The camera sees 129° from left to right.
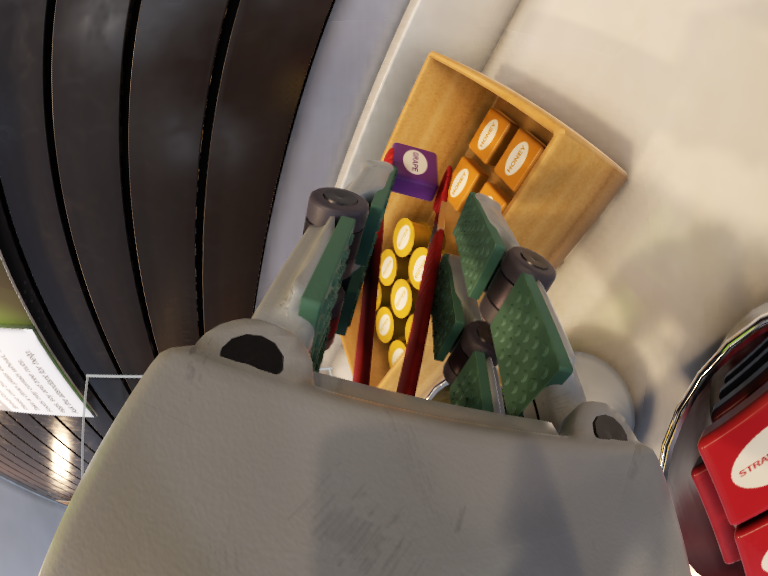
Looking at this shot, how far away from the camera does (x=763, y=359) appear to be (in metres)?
0.074

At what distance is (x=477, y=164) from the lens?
0.302m

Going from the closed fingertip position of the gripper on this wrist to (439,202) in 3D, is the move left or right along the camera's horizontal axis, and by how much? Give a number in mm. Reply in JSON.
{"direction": "right", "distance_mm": 20}

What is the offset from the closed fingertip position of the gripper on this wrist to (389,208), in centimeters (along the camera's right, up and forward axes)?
(-0.6, 6.9, 21.9)

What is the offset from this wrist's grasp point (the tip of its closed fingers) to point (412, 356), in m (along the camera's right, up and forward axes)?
(-0.001, -0.037, -0.010)

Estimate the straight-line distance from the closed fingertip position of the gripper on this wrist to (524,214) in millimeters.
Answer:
87

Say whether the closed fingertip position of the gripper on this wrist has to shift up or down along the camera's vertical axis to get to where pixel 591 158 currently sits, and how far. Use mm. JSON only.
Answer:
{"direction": "up", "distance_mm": 59}

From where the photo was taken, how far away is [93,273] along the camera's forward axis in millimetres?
314

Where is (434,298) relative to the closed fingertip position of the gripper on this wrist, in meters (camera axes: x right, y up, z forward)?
(0.010, -0.018, 0.015)

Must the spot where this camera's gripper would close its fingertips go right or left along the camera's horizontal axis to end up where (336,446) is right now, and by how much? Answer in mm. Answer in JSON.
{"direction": "left", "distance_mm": 16}

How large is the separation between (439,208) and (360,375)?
0.389 ft

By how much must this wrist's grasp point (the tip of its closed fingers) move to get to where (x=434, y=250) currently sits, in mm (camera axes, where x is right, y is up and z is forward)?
(12, 4, 26)

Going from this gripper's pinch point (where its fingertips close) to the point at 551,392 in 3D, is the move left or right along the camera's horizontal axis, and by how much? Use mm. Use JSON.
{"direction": "right", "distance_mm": 21}

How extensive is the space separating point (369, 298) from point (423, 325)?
0.022m

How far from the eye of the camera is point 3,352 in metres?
0.289

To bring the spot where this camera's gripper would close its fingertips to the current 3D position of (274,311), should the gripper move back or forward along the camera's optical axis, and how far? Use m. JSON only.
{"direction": "back", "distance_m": 0.073}

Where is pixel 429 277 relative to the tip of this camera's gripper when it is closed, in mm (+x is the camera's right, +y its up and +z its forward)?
(8, -9, 15)

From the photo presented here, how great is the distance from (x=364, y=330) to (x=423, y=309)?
26 millimetres

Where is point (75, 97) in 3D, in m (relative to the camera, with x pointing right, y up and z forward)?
(-0.268, 0.165, 0.176)

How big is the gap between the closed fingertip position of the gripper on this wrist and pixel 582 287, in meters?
0.162
